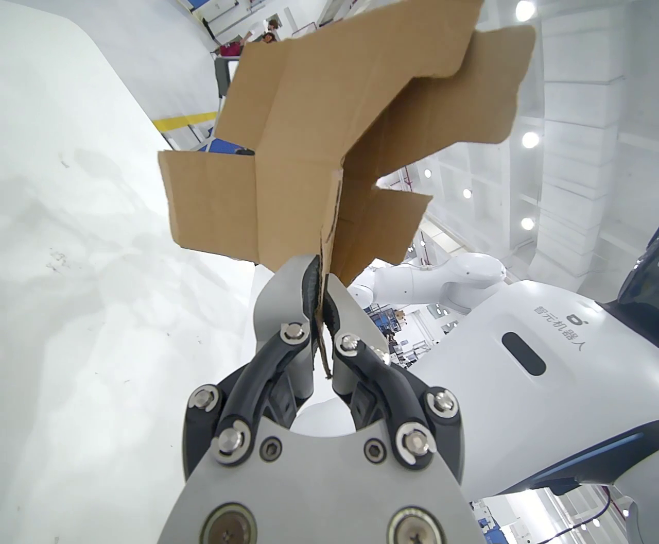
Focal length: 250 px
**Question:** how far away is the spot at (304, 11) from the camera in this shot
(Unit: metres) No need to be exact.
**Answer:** ~5.17 m.

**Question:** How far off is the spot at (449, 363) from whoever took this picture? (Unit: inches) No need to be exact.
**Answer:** ~16 in.

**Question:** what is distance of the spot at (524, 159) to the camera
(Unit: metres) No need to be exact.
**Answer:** ~4.09 m.

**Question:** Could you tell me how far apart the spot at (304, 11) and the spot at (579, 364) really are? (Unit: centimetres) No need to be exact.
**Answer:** ~789 cm.

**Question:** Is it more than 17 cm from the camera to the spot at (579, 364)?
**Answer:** Yes.

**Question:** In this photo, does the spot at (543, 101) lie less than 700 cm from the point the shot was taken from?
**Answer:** Yes.

